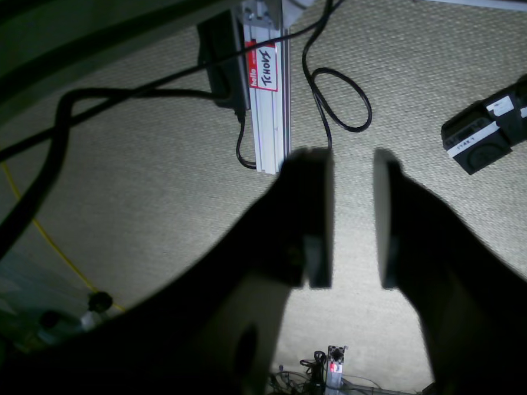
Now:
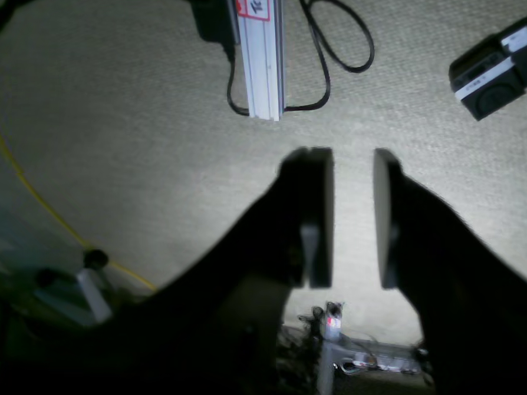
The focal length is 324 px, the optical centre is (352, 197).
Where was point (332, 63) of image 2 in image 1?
[334, 124]
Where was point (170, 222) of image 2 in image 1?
[175, 266]
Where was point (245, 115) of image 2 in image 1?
[252, 168]
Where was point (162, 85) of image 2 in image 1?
[176, 142]
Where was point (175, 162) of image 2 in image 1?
[184, 210]
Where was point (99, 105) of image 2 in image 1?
[117, 158]
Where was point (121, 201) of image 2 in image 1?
[130, 246]
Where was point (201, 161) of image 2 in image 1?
[209, 209]
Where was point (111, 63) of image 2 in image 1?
[131, 123]
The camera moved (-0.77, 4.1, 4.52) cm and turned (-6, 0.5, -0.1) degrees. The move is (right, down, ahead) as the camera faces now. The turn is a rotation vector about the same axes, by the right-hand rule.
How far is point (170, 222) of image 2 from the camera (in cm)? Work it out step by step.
Match in image 1: (175, 266)
Lens distortion: small
With the camera's turn undone = (175, 266) rotated by (6, -0.5, 0.1) degrees = (174, 231)
Shift in y = 231 − 222 = 9 px, too small to triangulate
Estimated depth ≈ 122.8 cm
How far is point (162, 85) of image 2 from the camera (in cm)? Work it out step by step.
Match in image 1: (176, 142)
Lens distortion: small
With the camera's turn undone = (176, 142) rotated by (6, -0.5, 0.1) degrees = (168, 106)
Shift in y = 106 − 85 = 21 px
Pixels from centre = 106 − 197 = -91 px
Depth = (focal length × move down − pixels from centre × move ahead) / shift = (324 × 4.1 − (-91) × 4.52) / 21 = (1328.4 − (-411.32)) / 21 = 1739.72 / 21 = 82.8 cm
